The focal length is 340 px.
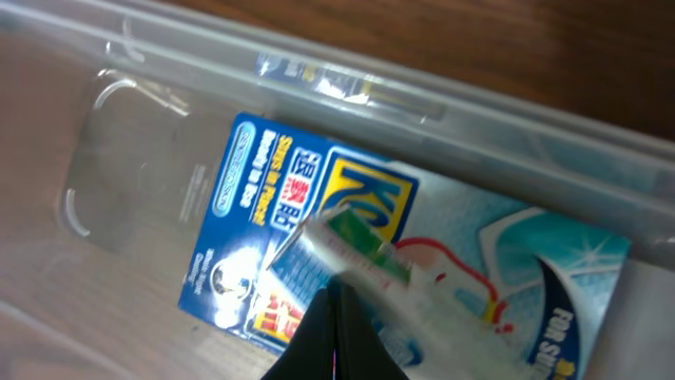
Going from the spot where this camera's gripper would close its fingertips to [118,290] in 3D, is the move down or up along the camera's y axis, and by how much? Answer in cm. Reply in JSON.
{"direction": "down", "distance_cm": 2.8}

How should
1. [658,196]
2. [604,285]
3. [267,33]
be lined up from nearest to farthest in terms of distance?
[604,285]
[658,196]
[267,33]

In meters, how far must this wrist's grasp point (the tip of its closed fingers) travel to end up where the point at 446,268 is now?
0.07

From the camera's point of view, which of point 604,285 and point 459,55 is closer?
point 604,285

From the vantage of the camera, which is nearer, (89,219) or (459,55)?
(459,55)

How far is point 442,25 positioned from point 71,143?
0.24 metres

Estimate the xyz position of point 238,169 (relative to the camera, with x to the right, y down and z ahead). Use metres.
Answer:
(-0.044, -0.009, 0.159)

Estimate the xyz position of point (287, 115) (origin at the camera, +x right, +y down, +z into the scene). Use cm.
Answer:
(-2.6, -4.0, 19.0)

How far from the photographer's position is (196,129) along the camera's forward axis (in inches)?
7.84

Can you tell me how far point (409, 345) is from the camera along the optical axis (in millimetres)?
113

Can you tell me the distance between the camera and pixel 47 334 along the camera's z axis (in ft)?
0.72

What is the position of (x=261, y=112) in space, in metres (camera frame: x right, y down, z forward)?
(-0.041, -0.043, 0.193)

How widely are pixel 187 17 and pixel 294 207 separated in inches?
5.60

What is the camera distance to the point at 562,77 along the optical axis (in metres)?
0.16

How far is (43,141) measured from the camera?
0.733ft

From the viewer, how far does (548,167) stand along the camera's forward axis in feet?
0.53

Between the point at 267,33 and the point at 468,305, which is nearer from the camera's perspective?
the point at 468,305

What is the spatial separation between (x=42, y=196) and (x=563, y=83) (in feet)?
1.03

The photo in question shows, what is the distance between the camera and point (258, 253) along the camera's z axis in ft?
0.52

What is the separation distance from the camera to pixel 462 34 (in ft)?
0.57

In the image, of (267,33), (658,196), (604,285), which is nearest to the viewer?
(604,285)

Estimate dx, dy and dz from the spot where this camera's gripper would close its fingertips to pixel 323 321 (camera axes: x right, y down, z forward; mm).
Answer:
(-2, -7, -23)

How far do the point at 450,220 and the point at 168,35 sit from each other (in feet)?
0.64

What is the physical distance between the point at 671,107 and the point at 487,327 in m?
0.13

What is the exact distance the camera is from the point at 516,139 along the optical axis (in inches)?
6.53

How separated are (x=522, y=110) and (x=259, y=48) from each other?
14.4 cm

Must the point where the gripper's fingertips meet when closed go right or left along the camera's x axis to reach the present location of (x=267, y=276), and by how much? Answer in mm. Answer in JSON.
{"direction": "left", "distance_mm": 31}
